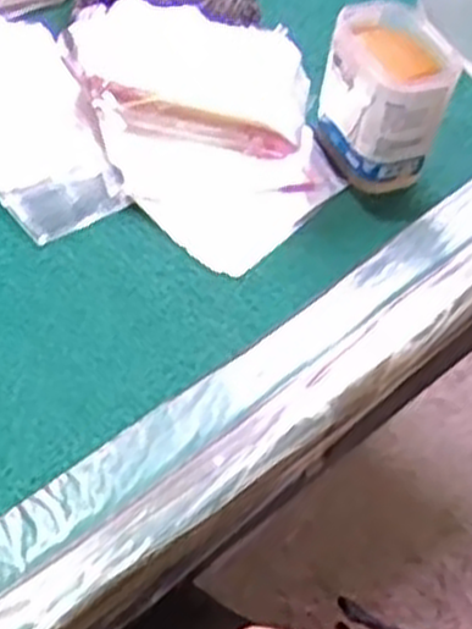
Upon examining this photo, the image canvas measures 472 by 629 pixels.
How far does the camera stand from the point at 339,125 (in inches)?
19.74

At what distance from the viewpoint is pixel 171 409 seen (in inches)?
15.68

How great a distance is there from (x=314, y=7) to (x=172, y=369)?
0.302 m

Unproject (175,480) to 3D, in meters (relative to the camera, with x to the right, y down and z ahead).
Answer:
(-0.024, 0.065, 0.378)

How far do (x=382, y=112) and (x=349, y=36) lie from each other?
0.135 feet

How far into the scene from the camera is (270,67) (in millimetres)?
541

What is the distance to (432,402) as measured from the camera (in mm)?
1175

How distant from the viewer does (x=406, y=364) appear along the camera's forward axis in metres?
0.441

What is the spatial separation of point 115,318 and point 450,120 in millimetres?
240

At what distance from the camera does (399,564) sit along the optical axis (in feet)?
3.313

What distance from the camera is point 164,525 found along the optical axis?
1.190ft

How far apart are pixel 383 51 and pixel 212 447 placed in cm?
22.0

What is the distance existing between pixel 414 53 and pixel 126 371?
0.216m

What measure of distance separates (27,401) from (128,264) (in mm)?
89

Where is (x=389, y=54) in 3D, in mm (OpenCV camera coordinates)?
(74, -126, 484)

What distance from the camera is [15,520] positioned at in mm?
355

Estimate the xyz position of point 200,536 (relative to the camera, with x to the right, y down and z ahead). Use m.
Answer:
(-0.014, 0.086, 0.377)

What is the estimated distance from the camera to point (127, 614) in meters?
0.357
